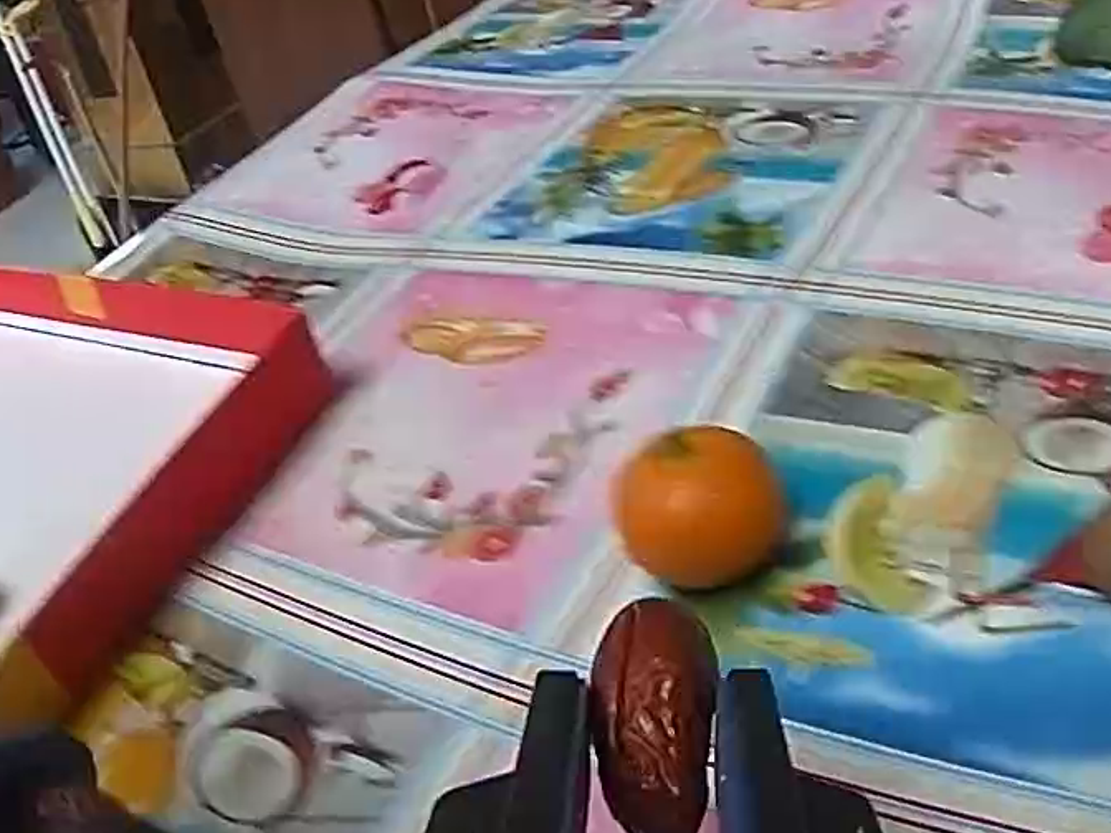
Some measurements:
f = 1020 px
[request] If the orange at [696, 503] is ranked as less distant from the camera than the dark wrinkled fruit at [650, 675], is that ranking correct or wrong?
[reply] Wrong.
[request] Flicking between left and right images of a stereo camera here, which would appear to jump more: the orange at [696, 503] or the dark wrinkled fruit at [650, 675]?
[reply] The dark wrinkled fruit.
